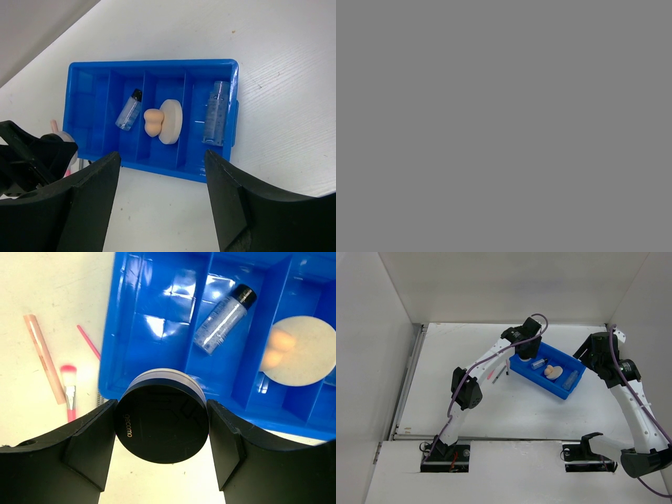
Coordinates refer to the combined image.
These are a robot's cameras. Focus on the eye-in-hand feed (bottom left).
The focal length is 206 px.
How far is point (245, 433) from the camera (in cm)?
8.3
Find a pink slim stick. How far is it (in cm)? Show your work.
Pixel: (44, 357)
Edges: (28, 314), (62, 404)
Span in the image = √((62 - 28)² + (404 - 314)²) = 96 px
Physical span ≈ 13.1 cm
Distance = focal length · physical span / span in the image = 206 · 13.1 / 96 = 28.1 cm
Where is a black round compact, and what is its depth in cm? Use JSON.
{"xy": [160, 422], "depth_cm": 12.6}
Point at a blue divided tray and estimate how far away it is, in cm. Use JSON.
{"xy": [121, 330], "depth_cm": 22.9}
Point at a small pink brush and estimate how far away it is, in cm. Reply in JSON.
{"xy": [69, 390], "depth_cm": 30.3}
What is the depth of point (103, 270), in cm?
26.7
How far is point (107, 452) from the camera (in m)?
0.12
